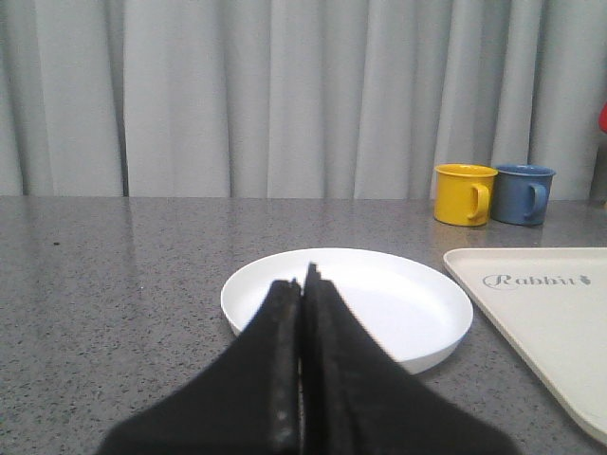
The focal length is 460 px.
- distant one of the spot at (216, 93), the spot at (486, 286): The spot at (216, 93).
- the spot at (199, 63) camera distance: 0.653 metres.
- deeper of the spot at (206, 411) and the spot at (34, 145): The spot at (34, 145).
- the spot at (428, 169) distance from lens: 0.729 metres.
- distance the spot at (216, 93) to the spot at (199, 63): 0.045 metres.
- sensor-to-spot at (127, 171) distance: 0.713 metres.
